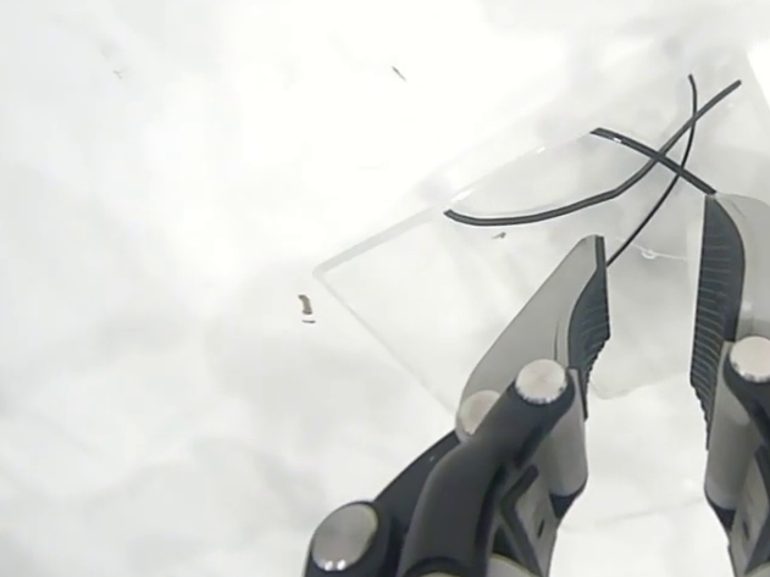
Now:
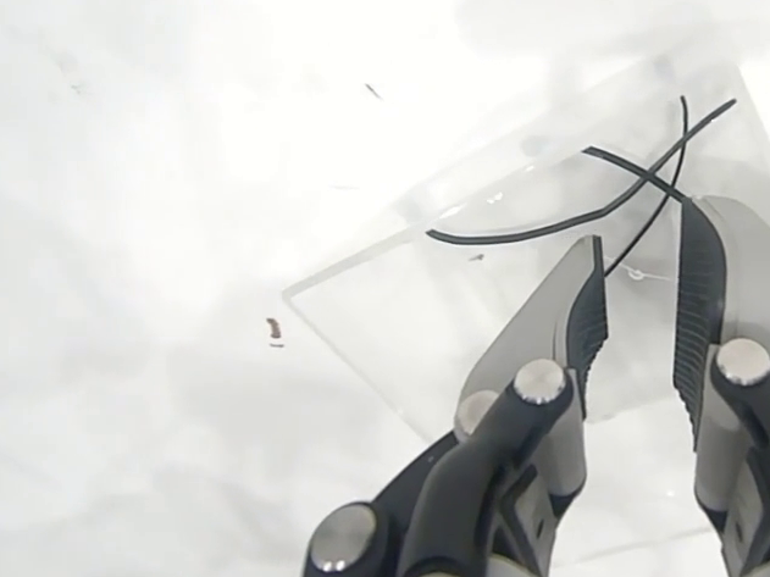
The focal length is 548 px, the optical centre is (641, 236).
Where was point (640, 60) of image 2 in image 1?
[651, 41]
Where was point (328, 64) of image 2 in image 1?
[352, 49]
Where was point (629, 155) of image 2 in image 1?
[639, 136]
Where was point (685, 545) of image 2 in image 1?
[699, 516]
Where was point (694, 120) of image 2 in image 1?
[703, 99]
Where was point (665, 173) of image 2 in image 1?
[675, 154]
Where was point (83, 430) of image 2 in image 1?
[126, 402]
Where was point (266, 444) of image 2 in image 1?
[297, 417]
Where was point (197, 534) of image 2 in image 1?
[233, 502]
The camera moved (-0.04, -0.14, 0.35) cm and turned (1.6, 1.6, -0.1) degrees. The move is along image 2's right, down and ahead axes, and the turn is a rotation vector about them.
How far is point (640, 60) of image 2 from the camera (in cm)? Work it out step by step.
Match in image 1: (651, 41)
Lens distortion: small
Without the rotation = (651, 41) rotated by (-1.6, -1.6, 0.1) degrees = (636, 58)
Shift in x = 636 - 640 = -4 px, too small to triangulate
Depth by eye ~ 11.6 cm
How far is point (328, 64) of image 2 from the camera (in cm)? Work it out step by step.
Match in image 1: (352, 49)
Lens distortion: small
Without the rotation = (352, 49) rotated by (-1.6, -1.6, 0.1) degrees = (335, 63)
Shift in x = 335 - 328 = 7 px, too small to triangulate
Depth by eye ~ 12.4 cm
